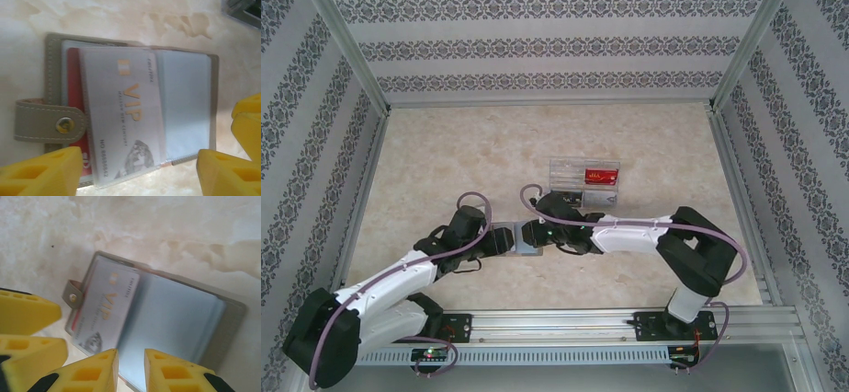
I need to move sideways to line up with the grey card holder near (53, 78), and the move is 5.8 centimetres to the left.
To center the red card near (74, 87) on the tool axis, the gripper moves 4.3 centimetres to the left and 2.5 centimetres up.
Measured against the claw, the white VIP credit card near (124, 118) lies left.
